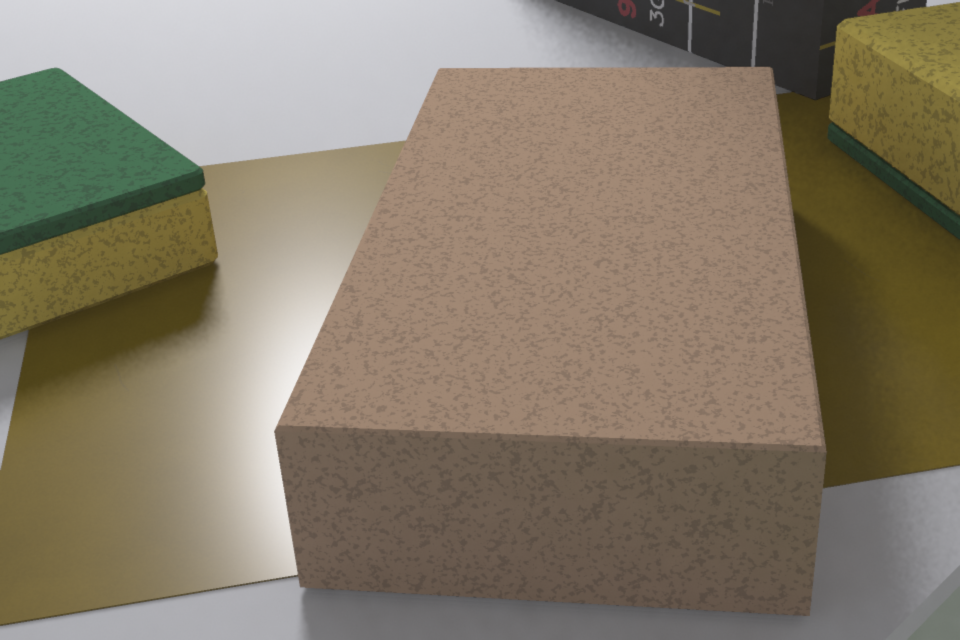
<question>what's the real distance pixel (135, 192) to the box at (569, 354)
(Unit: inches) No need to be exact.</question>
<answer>Looks like 6 in.</answer>
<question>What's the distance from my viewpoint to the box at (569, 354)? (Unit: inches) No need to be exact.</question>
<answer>It's about 10 in away.</answer>
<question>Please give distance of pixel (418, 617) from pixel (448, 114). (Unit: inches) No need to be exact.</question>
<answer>Around 6 in.</answer>
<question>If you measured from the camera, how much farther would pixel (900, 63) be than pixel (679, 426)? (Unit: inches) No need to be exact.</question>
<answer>Roughly 6 in farther from the camera.</answer>
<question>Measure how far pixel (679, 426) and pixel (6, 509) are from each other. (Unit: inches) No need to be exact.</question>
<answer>Looks like 6 in.</answer>
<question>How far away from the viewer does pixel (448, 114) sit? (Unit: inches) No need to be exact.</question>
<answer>The camera is 14 in from pixel (448, 114).</answer>
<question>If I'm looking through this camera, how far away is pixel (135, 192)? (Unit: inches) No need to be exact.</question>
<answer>Pixel (135, 192) sits about 14 in away.</answer>
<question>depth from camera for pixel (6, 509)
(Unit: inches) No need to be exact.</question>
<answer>I'd say 11 in.</answer>
